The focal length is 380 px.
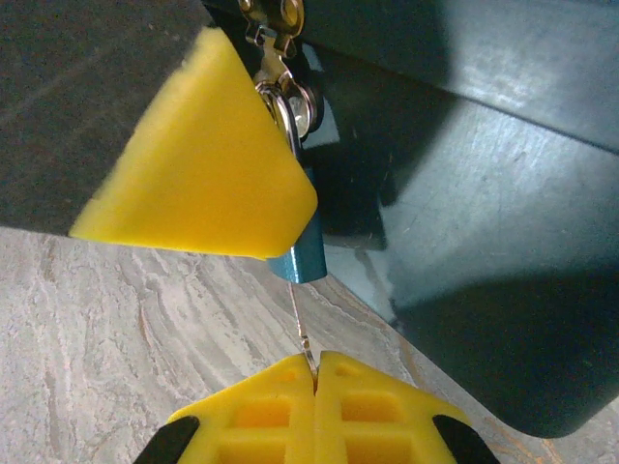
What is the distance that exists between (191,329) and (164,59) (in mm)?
153

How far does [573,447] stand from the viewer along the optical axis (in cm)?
11.5

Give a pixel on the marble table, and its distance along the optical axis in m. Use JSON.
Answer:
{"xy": [116, 330], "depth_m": 0.195}

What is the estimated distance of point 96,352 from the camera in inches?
7.56

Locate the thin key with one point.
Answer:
[305, 341]

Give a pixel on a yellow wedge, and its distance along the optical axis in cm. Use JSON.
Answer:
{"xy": [193, 174], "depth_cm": 5.6}

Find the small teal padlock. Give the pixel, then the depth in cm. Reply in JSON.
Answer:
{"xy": [298, 254], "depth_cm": 8.3}

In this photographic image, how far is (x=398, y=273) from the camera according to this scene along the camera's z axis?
87mm

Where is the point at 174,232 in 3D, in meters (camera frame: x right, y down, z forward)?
(-0.021, 0.000, 0.058)

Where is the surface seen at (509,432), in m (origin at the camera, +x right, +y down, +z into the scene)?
(0.065, 0.065, 0.122)

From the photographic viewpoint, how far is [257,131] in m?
0.061

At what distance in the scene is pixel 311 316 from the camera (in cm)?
16.4

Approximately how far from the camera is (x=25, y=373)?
7.88 inches

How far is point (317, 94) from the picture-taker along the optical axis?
85mm

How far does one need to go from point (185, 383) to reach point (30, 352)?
0.106 m

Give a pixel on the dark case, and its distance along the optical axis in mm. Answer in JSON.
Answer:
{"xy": [484, 193], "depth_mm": 64}

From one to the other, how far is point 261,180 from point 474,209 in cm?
3.8

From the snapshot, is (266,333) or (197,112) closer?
(197,112)

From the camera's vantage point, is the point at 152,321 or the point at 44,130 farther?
the point at 152,321

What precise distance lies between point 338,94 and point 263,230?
3.4 cm

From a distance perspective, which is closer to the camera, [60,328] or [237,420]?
[237,420]

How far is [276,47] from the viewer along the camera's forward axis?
3.31 inches
